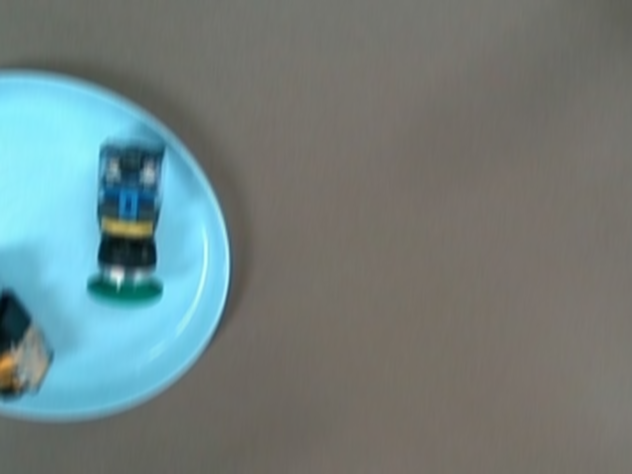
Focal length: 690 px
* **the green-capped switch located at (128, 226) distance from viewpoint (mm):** 345
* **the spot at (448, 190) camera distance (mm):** 399
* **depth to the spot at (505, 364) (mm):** 436
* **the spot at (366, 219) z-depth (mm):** 399
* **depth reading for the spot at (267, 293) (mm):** 404
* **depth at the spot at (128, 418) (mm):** 417
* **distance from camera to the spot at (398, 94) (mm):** 382
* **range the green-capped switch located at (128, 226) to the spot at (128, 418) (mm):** 137
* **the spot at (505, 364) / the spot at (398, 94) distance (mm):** 186
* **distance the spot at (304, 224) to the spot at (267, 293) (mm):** 46
